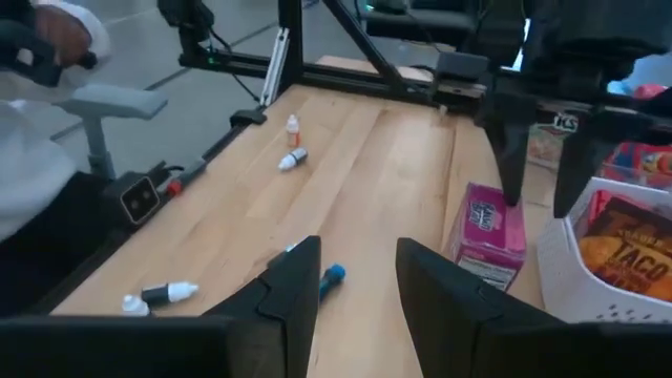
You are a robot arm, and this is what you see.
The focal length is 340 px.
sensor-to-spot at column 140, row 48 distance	297.5 cm
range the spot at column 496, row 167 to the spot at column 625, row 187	17.8 cm
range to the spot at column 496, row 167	50.2 cm
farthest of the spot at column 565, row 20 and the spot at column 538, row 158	the spot at column 538, row 158
